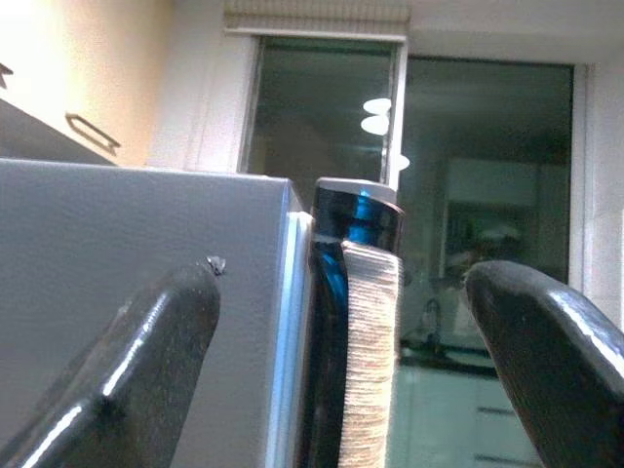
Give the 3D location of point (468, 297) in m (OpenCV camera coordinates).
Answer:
(0.038, 0.015, 0.099)

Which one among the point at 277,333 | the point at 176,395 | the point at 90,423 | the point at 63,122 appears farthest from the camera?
the point at 63,122

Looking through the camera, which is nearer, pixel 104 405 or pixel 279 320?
pixel 104 405

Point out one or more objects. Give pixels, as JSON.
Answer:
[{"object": "fridge", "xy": [127, 292]}, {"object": "beige towel", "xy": [370, 361]}]

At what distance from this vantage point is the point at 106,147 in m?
1.062

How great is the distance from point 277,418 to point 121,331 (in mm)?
132

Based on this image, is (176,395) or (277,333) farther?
(277,333)

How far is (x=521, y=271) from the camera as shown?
0.082 metres

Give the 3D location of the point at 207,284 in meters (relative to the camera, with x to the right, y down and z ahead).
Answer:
(-0.024, 0.010, 0.088)

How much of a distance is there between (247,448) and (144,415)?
0.129m

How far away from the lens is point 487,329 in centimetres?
8.5

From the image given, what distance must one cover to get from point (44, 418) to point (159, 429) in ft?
0.064

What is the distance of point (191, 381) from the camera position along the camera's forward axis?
3.25 inches

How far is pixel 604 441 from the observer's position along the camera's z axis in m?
0.059

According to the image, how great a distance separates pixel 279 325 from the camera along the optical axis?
182mm

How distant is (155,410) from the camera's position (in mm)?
66

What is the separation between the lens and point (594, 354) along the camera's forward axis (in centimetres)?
6.1

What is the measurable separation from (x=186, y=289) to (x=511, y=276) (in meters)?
0.066
